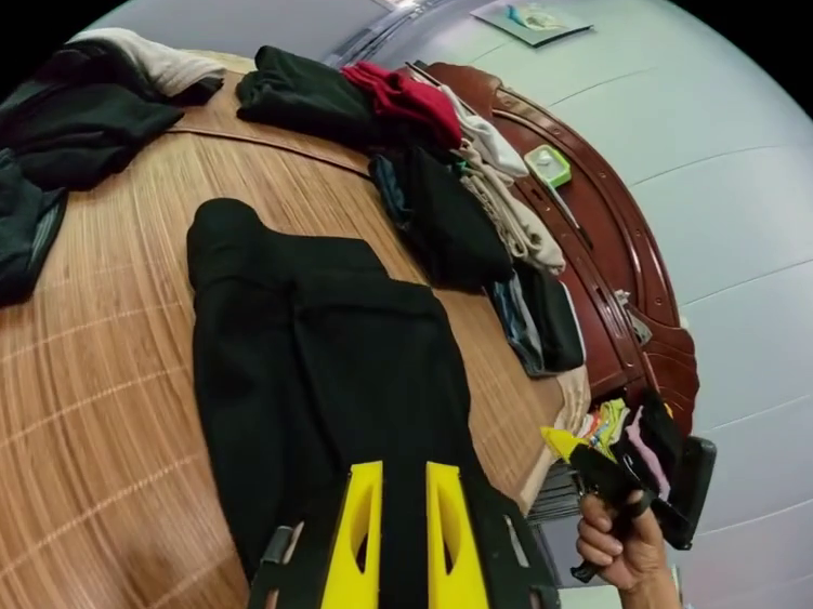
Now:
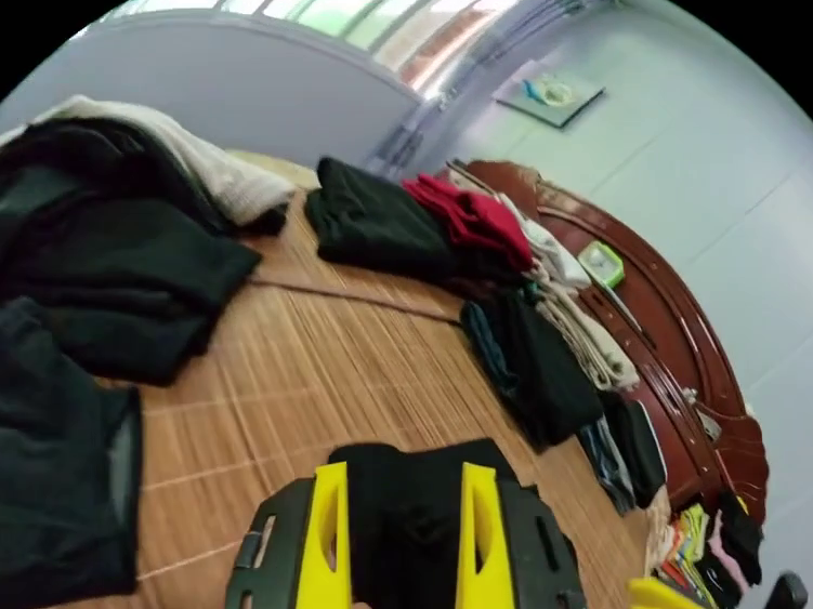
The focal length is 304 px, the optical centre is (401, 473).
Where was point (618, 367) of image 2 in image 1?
[537, 238]
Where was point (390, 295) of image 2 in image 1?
[299, 146]
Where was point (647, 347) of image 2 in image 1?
[583, 244]
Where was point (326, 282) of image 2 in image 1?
[237, 132]
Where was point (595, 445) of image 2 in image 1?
[507, 306]
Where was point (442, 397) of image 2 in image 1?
[328, 216]
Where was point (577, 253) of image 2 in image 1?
[524, 152]
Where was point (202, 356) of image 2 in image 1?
[119, 174]
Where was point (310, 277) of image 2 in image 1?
[222, 128]
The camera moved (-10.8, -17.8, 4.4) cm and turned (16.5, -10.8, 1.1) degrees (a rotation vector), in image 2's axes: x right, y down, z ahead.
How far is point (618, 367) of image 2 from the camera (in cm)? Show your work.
Same point in image 1: (537, 238)
Lens distortion: too large to triangulate
Estimated depth ≈ 74.1 cm
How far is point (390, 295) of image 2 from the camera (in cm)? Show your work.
Same point in image 1: (299, 146)
Lens distortion: too large to triangulate
Estimated depth ≈ 54.6 cm
